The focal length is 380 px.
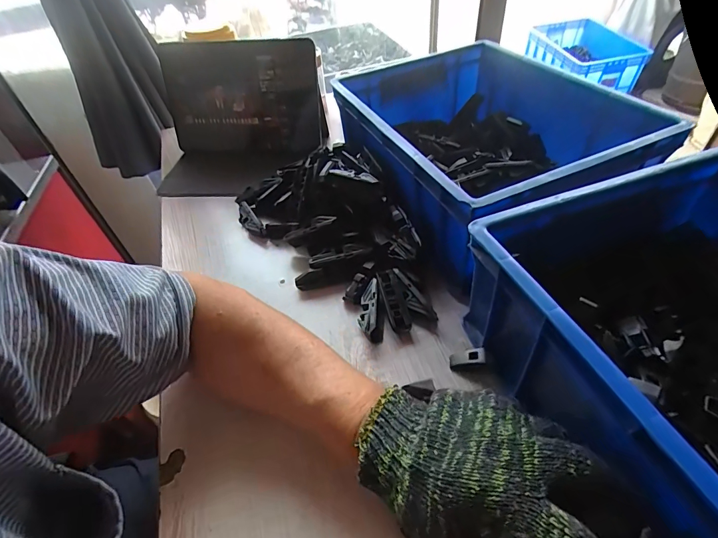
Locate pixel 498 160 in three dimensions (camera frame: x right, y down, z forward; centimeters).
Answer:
(19.7, -15.3, 54.1)

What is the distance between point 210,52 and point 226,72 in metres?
0.05

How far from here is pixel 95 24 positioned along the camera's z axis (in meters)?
0.58

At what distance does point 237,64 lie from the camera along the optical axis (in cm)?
67.3

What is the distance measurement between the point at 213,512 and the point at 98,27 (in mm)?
691

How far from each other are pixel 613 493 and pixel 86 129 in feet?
2.97

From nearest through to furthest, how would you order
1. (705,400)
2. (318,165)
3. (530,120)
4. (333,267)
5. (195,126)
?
1. (705,400)
2. (333,267)
3. (318,165)
4. (530,120)
5. (195,126)

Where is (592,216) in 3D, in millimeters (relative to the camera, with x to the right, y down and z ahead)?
(195, -44, 321)

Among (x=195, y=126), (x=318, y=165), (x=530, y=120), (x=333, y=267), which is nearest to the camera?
(x=333, y=267)

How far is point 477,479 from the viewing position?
203 millimetres

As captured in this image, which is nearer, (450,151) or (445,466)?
(445,466)

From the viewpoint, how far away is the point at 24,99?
2.421ft

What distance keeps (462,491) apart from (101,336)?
0.23 m

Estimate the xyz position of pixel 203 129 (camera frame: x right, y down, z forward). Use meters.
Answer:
(-0.258, -0.231, 0.635)

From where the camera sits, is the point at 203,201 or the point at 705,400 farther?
the point at 203,201

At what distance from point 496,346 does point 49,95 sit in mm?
882

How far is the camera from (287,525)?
28.1cm

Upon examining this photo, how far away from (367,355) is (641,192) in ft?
0.92

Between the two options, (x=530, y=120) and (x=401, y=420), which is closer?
(x=401, y=420)

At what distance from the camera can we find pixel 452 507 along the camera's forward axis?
209 mm

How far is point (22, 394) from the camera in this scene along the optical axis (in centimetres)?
20.3

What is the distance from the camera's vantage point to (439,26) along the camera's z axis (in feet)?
3.33

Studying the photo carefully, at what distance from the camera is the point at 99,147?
0.74 m
